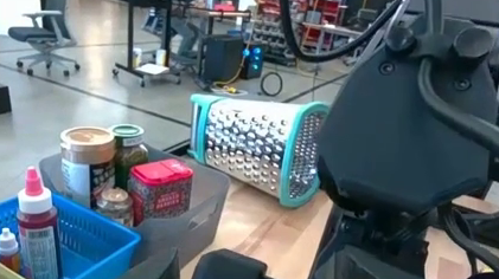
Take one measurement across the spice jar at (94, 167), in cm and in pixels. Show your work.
Physical size ≈ 5.5 cm
Edges: (62, 167), (113, 167)
Size in pixels = 113 − 62 = 51 px
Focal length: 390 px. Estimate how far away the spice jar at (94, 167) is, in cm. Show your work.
Depth = focal length × physical size ÷ size in pixels = 390 × 5.5 ÷ 51 = 42.1 cm
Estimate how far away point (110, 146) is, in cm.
43.9
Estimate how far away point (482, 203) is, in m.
0.684
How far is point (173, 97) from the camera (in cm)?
379.3
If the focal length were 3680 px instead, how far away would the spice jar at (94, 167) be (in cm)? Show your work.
Depth = focal length × physical size ÷ size in pixels = 3680 × 5.5 ÷ 51 = 396.9 cm
